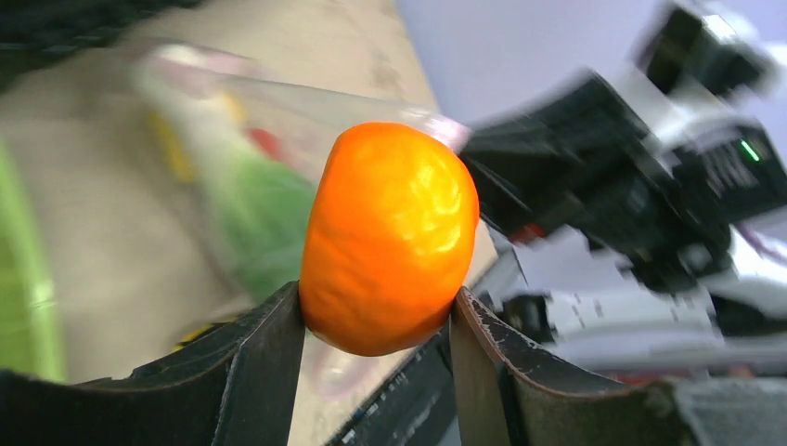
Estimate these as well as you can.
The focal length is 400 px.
How much jaw opening does the orange fruit require?
2.0 in
Which is at a greater distance from the camera, the lime-green tray or the orange fruit?
The lime-green tray
What length does the orange fruit have?
2.9 in
